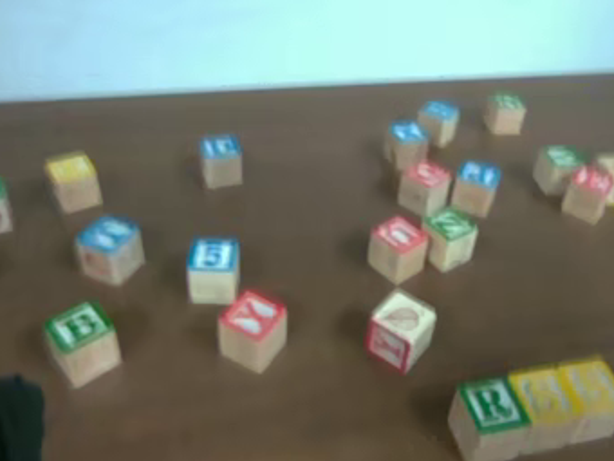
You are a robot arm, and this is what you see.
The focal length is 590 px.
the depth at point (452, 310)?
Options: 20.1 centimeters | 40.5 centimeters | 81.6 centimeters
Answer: 40.5 centimeters
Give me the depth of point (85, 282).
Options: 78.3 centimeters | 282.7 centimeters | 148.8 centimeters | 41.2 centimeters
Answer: 41.2 centimeters
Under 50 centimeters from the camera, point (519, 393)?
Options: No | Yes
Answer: Yes
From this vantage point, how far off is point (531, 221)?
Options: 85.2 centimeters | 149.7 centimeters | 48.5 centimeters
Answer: 48.5 centimeters
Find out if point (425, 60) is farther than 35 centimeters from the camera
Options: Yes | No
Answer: Yes
